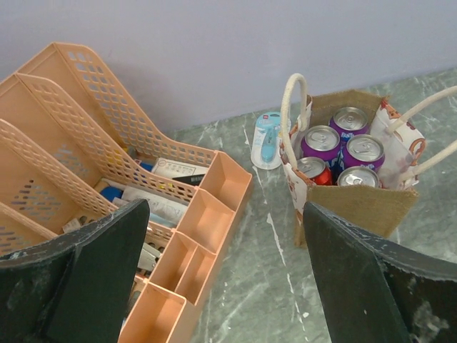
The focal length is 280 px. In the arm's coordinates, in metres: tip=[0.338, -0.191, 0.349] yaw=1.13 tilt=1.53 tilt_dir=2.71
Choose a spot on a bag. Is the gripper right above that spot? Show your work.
Bag: at (373, 209)
Where the gripper would land: (255, 323)
Gap right in the image ≈ 0.169 m
Gap up in the image ≈ 0.116 m
Image right, in the arm's axes = (cos(yaw), sin(yaw)) = (cos(1.13), sin(1.13)) = (0.427, 0.904)
Image up, in the arm's axes = (-sin(yaw), cos(yaw)) = (-0.904, 0.427)
Move = gap right × image right + gap up × image up = 0.169 × (0.427, 0.904) + 0.116 × (-0.904, 0.427) = (-0.033, 0.202) m
Target = tip + move = (0.338, -0.191) + (-0.033, 0.202) = (0.305, 0.011) m
Distance to move = √((-0.033)² + 0.202²) = 0.205 m
Lined up (within 0.02 m)? 0.205 ≥ 0.02, so no
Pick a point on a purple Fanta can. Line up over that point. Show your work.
Purple Fanta can: at (350, 121)
Where the gripper would land: (255, 323)
Gap right in the image ≈ 0.177 m
Gap up in the image ≈ 0.279 m
Image right, in the arm's axes = (cos(yaw), sin(yaw)) = (cos(1.13), sin(1.13)) = (0.427, 0.904)
Image up, in the arm's axes = (-sin(yaw), cos(yaw)) = (-0.904, 0.427)
Move = gap right × image right + gap up × image up = 0.177 × (0.427, 0.904) + 0.279 × (-0.904, 0.427) = (-0.177, 0.279) m
Target = tip + move = (0.338, -0.191) + (-0.177, 0.279) = (0.161, 0.088) m
Distance to move = √((-0.177)² + 0.279²) = 0.330 m
Lined up to begin with (within 0.02 m)? 0.330 ≥ 0.02, so no
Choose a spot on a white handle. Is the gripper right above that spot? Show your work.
White handle: at (297, 76)
Where the gripper would land: (255, 323)
Gap right in the image ≈ 0.073 m
Gap up in the image ≈ 0.226 m
Image right, in the arm's axes = (cos(yaw), sin(yaw)) = (cos(1.13), sin(1.13)) = (0.427, 0.904)
Image up, in the arm's axes = (-sin(yaw), cos(yaw)) = (-0.904, 0.427)
Move = gap right × image right + gap up × image up = 0.073 × (0.427, 0.904) + 0.226 × (-0.904, 0.427) = (-0.173, 0.162) m
Target = tip + move = (0.338, -0.191) + (-0.173, 0.162) = (0.165, -0.029) m
Distance to move = √((-0.173)² + 0.162²) = 0.237 m
Lined up (within 0.02 m)? 0.237 ≥ 0.02, so no
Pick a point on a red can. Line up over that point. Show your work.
Red can: at (313, 167)
Where the gripper would land: (255, 323)
Gap right in the image ≈ 0.100 m
Gap up in the image ≈ 0.187 m
Image right, in the arm's axes = (cos(yaw), sin(yaw)) = (cos(1.13), sin(1.13)) = (0.427, 0.904)
Image up, in the arm's axes = (-sin(yaw), cos(yaw)) = (-0.904, 0.427)
Move = gap right × image right + gap up × image up = 0.100 × (0.427, 0.904) + 0.187 × (-0.904, 0.427) = (-0.126, 0.170) m
Target = tip + move = (0.338, -0.191) + (-0.126, 0.170) = (0.212, -0.021) m
Distance to move = √((-0.126)² + 0.170²) = 0.212 m
Lined up to begin with (within 0.02 m)? 0.212 ≥ 0.02, so no
